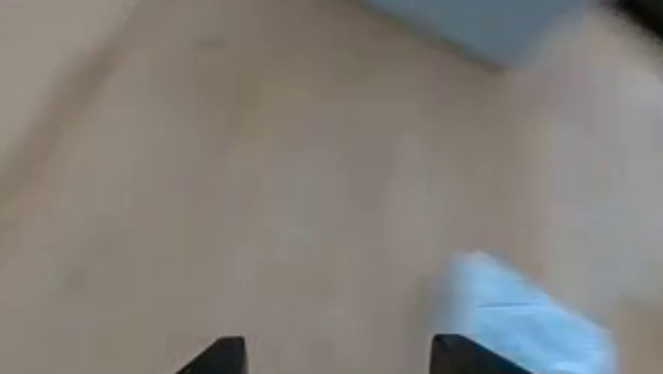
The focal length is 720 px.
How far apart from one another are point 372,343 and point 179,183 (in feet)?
0.257

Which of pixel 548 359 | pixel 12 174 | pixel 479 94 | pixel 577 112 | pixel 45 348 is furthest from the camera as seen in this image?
pixel 577 112

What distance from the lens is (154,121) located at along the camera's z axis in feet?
0.758

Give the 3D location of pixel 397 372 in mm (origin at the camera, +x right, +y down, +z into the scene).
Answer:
(20, 58, 224)

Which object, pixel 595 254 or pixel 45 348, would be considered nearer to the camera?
pixel 45 348

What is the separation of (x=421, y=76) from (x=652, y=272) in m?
0.145

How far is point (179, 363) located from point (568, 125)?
28.5 centimetres

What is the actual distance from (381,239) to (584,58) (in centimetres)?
27.1

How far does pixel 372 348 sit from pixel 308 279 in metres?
0.029

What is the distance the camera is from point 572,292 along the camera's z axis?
0.306 m

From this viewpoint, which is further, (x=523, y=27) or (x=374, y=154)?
(x=523, y=27)

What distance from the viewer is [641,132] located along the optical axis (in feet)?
1.477

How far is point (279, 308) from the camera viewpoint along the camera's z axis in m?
0.213

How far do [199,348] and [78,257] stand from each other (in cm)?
4.0

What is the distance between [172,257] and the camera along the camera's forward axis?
0.202 meters

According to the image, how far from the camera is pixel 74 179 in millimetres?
200

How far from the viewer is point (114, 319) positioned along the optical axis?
18.0 cm

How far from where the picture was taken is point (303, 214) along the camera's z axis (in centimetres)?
24.4

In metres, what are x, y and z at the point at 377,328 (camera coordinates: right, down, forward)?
(0.014, 0.046, 0.231)

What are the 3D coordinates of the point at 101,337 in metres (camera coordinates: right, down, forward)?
(-0.058, 0.038, 0.175)

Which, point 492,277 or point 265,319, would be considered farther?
point 492,277

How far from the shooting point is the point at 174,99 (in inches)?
9.57

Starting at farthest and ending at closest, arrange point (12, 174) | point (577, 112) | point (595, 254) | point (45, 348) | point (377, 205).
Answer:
point (577, 112) → point (595, 254) → point (377, 205) → point (12, 174) → point (45, 348)
